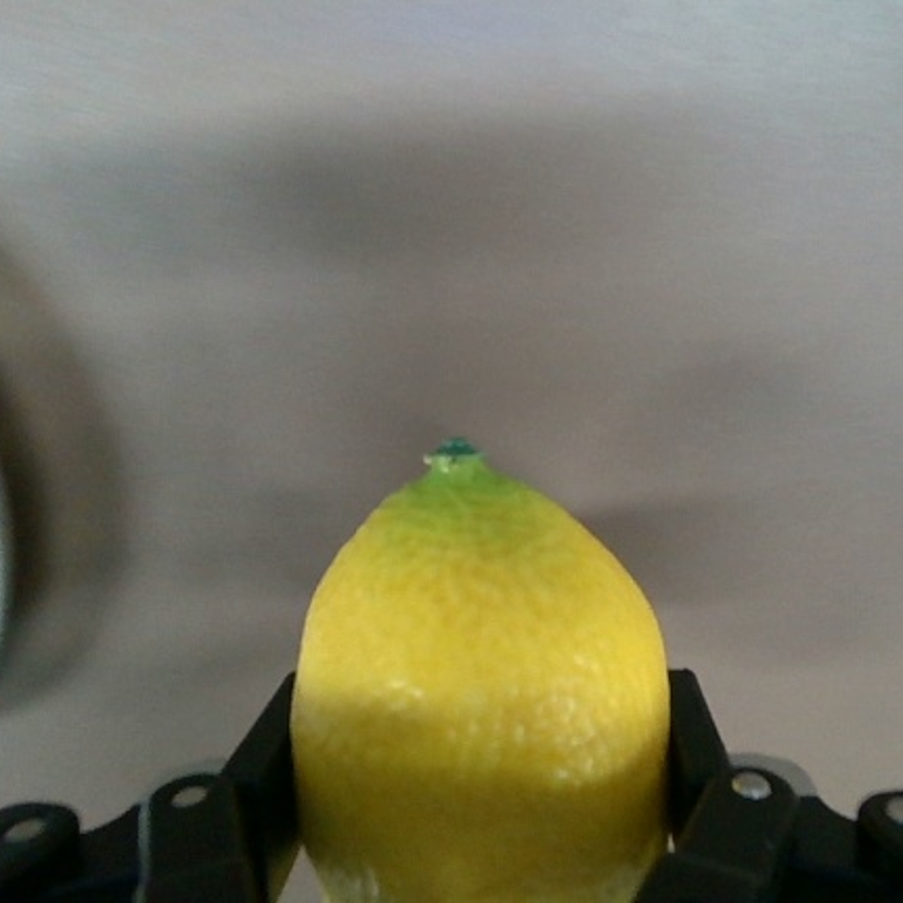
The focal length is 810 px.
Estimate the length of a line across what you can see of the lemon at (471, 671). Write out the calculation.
Physical size: about 5.7 cm
Opposite edges: (298, 671), (665, 671)
Size in the image = 665 - 298 = 367 px
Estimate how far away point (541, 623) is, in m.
0.115
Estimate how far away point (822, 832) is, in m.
0.108
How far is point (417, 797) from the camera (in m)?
0.107
